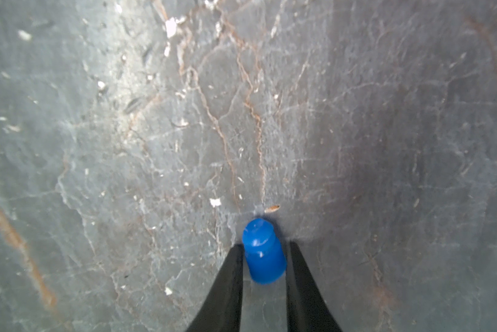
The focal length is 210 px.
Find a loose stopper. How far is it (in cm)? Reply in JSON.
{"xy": [263, 258], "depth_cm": 8.7}
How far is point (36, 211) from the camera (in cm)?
8.6
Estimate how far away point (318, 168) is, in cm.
8.8
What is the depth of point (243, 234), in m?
0.10
